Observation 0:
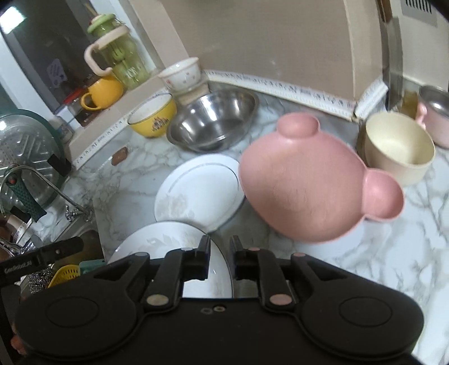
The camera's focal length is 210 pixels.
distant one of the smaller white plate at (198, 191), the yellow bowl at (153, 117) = The yellow bowl
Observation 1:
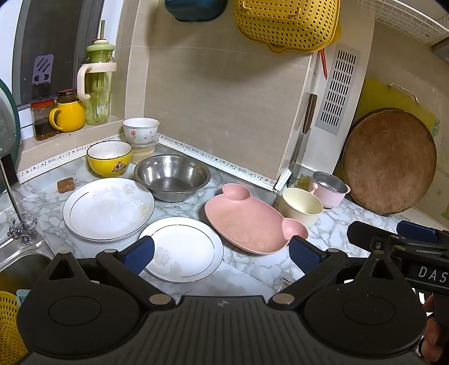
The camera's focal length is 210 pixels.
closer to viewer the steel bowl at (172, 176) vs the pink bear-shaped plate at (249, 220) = The pink bear-shaped plate
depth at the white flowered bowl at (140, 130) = 21 inches
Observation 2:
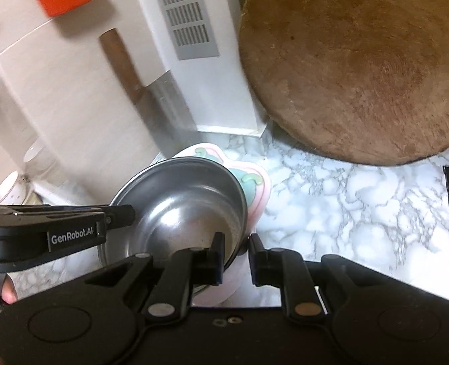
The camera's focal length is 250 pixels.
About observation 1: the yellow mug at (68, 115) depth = 17 inches
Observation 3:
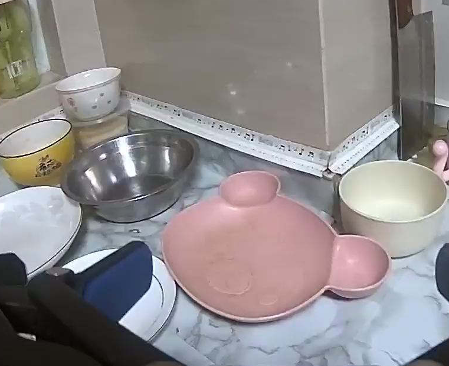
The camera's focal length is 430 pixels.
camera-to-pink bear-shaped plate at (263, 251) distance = 18 inches
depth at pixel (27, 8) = 26 inches
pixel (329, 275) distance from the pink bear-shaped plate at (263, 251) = 3 inches
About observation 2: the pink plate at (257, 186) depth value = 7 inches
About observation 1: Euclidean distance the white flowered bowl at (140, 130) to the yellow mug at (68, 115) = 9 inches
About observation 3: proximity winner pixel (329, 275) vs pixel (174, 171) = Pixel (329, 275)
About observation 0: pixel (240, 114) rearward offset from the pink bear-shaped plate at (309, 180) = 6 inches
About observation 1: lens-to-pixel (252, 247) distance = 16 inches
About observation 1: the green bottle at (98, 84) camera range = 19 inches
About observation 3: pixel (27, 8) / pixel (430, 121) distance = 27 inches
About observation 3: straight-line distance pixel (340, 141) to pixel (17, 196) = 18 inches
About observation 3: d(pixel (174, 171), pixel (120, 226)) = 5 inches
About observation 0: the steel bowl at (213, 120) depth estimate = 18 inches
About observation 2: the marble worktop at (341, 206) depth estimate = 14 inches
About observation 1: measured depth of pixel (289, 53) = 15 inches
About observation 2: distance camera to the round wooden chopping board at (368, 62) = 10 inches
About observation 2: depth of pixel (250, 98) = 15 inches
